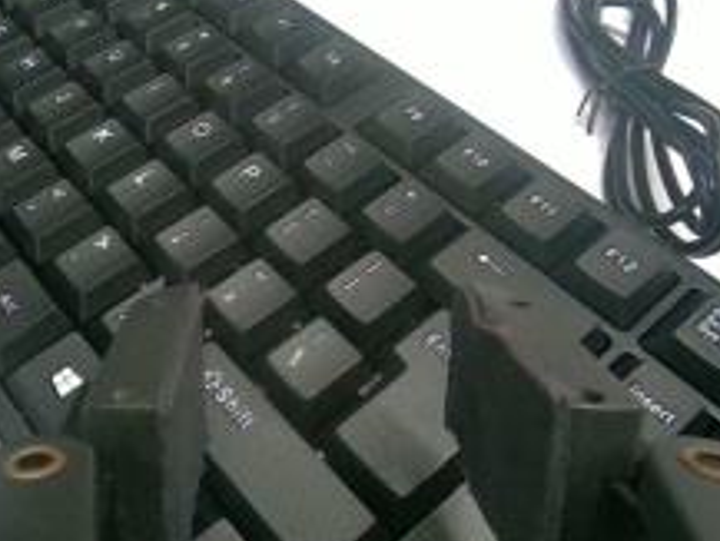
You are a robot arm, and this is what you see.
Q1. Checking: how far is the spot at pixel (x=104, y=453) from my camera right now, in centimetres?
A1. 6.9

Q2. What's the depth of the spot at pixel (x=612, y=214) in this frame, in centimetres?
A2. 16.1

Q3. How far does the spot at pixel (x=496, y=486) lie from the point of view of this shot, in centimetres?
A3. 8.5

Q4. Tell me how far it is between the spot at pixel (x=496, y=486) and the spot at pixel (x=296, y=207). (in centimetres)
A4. 8.4

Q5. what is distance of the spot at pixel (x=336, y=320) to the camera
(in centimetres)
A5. 14.2

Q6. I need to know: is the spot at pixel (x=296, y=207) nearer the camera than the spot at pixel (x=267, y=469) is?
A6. Nope

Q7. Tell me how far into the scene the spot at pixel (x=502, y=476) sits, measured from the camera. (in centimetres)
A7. 8.4

